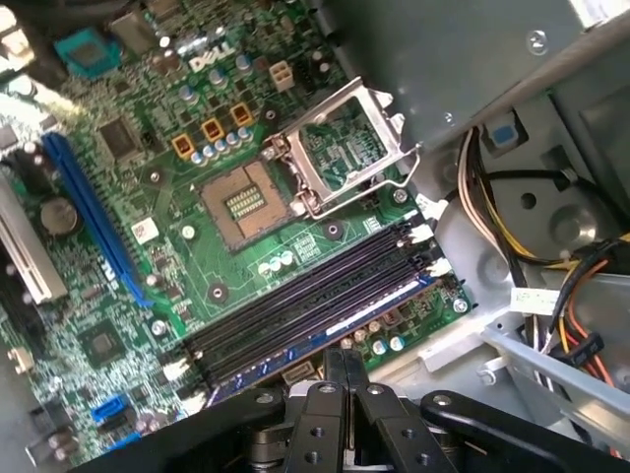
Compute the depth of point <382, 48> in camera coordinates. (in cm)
approximately 18.4 centimetres
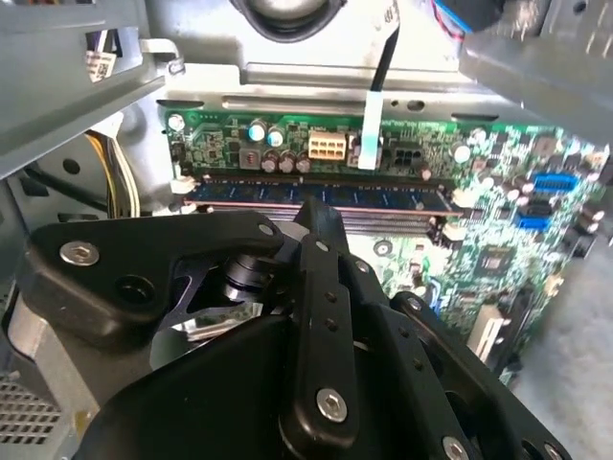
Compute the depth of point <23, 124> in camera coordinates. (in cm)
approximately 10.2 centimetres
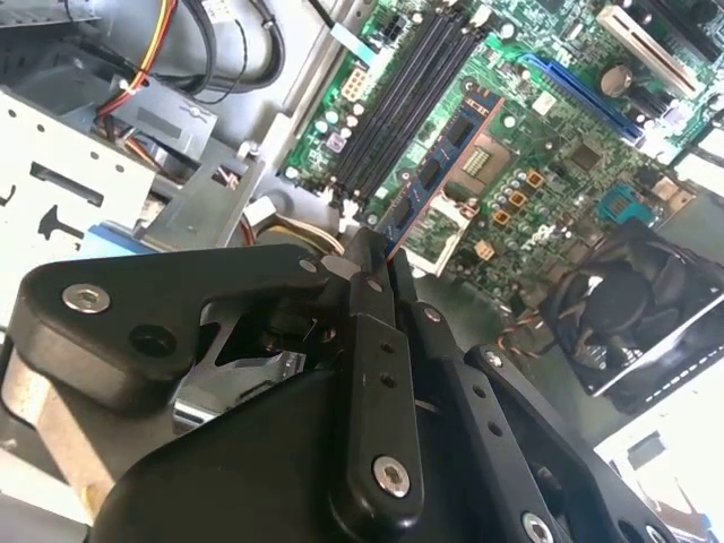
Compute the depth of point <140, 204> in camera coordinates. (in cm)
approximately 18.9 centimetres
